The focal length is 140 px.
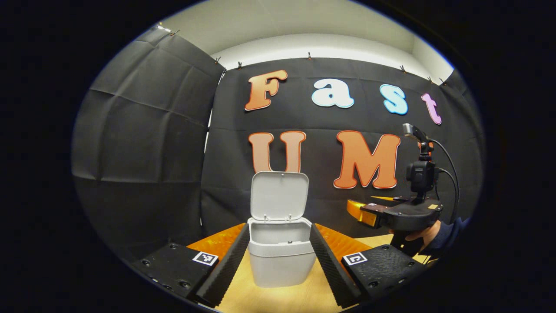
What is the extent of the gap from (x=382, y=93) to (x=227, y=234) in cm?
101.2

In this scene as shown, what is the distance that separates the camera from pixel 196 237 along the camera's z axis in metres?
0.69

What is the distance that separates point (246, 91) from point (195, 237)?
126.6 cm

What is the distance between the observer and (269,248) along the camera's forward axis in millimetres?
280

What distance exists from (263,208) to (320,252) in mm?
423

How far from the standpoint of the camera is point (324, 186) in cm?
70.4

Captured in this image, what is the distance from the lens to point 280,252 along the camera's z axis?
0.926ft

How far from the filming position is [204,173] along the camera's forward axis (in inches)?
33.26

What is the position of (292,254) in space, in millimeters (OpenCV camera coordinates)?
(39, 293, 287)

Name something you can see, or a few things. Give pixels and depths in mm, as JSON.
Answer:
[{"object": "grey garbage bin", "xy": [281, 261], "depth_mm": 281}]

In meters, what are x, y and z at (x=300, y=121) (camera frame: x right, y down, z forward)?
(0.137, -0.245, 0.778)

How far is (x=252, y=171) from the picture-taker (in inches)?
33.85

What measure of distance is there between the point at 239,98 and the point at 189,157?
1.990ft

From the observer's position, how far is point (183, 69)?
0.56 meters

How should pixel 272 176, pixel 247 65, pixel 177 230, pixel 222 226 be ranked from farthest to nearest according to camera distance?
pixel 247 65 > pixel 222 226 > pixel 177 230 > pixel 272 176

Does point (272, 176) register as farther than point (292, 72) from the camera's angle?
No

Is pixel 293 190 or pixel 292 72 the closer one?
pixel 293 190

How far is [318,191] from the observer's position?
716 mm
